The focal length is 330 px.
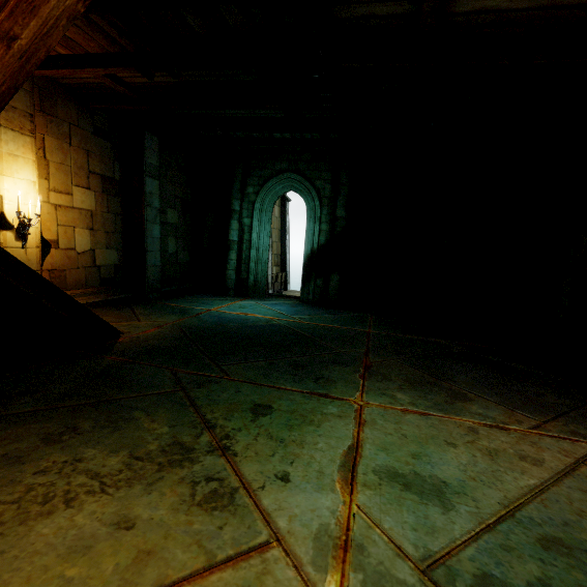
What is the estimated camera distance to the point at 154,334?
6.41 m

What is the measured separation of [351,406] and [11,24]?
15.1ft

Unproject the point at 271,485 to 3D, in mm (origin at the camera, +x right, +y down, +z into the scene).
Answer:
(-166, 1488, 2656)

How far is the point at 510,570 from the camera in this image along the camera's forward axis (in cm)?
205

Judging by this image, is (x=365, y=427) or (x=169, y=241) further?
(x=169, y=241)

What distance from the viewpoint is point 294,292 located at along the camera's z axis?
20899mm

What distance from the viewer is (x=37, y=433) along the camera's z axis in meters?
3.12

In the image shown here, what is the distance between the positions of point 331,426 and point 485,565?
1.73 m

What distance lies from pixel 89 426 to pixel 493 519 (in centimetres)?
354

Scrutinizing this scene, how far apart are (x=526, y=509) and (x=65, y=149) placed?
9.90 m

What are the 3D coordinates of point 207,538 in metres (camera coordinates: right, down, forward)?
(-0.53, 1.53, 2.15)

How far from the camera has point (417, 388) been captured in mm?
4765

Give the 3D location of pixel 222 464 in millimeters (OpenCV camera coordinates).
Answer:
(-594, 1423, 2860)

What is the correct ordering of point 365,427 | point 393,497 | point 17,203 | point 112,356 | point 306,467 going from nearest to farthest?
point 393,497 → point 306,467 → point 365,427 → point 112,356 → point 17,203

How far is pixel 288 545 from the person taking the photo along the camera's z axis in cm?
215

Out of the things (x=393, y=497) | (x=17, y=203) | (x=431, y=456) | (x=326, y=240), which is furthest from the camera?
(x=326, y=240)

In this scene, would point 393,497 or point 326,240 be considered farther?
point 326,240

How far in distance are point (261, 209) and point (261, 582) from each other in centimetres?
1054

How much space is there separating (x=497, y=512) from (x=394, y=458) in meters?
0.85

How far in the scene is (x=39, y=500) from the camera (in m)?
2.37

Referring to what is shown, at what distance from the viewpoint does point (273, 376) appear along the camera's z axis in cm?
483

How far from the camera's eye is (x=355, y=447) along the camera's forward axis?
10.6ft

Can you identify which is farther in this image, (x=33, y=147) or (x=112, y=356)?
(x=33, y=147)
